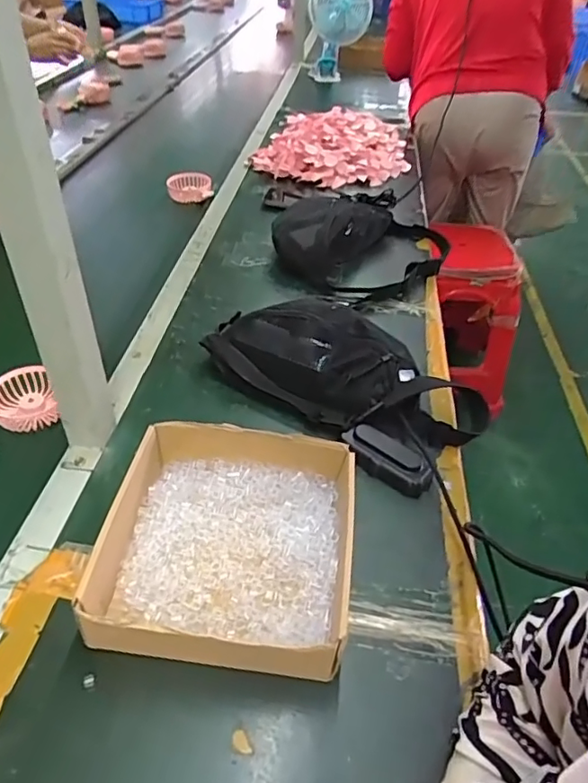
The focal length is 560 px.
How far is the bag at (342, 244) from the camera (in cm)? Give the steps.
Endpoints: (276, 255), (449, 242)
Real size ≈ 30.2 cm
Size in pixels = sqrt((449 - 276)^2 + (255 - 242)^2) = 173 px
Distance = focal length * real size / size in pixels = 560 * 30.2 / 173 = 97.8 cm
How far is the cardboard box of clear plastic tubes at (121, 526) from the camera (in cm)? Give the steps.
Endpoints: (78, 584), (351, 584)
Real size ≈ 25.4 cm
Size in pixels = 351 - 78 = 273 px
Distance = focal length * real size / size in pixels = 560 * 25.4 / 273 = 52.1 cm
